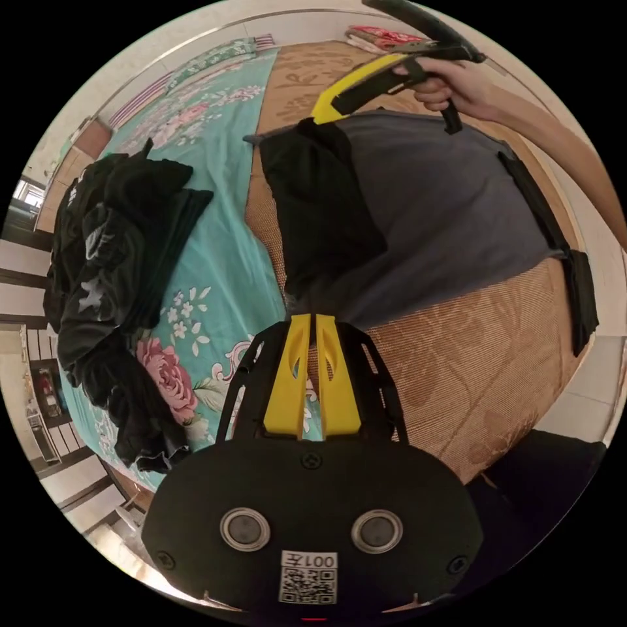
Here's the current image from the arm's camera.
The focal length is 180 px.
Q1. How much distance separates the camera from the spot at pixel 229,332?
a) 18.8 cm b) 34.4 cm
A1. a) 18.8 cm

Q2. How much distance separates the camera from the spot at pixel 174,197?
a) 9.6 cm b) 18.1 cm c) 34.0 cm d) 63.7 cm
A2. b) 18.1 cm

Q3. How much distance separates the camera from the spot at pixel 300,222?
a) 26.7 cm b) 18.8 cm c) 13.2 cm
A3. b) 18.8 cm

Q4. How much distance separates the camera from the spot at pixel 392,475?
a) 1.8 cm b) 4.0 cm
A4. b) 4.0 cm

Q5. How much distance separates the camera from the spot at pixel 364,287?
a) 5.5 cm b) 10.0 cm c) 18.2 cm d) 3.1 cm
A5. c) 18.2 cm

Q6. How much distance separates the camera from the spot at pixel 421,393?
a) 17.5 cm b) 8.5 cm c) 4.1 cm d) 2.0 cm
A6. a) 17.5 cm

